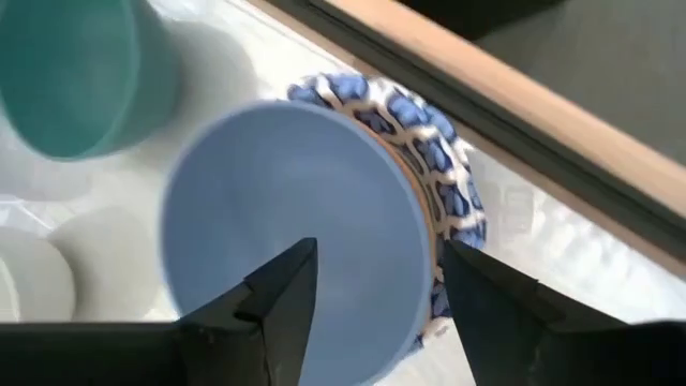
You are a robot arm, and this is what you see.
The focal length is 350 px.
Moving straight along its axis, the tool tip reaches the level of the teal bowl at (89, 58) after 25.3 centimeters.
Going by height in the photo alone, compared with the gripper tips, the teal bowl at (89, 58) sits higher.
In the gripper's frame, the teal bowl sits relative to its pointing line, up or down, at 6.3 centimeters up.
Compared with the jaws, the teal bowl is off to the left.
